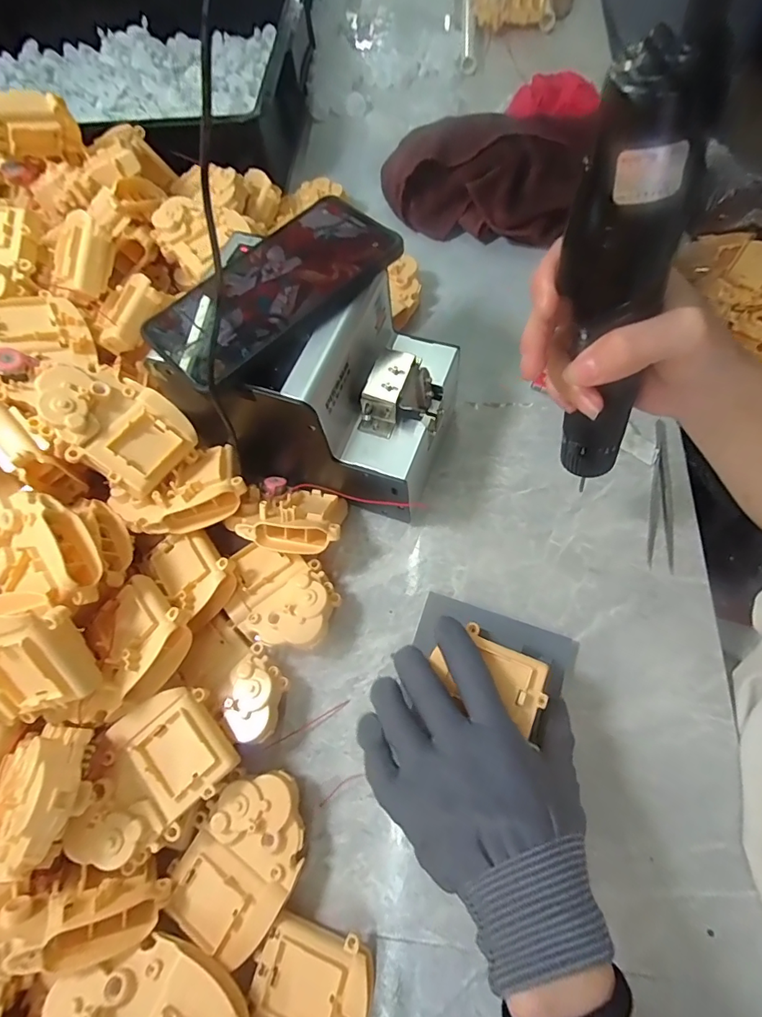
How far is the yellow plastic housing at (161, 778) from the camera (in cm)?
28.7
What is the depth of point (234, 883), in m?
0.277
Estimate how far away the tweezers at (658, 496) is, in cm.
38.3
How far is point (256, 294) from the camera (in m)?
0.294
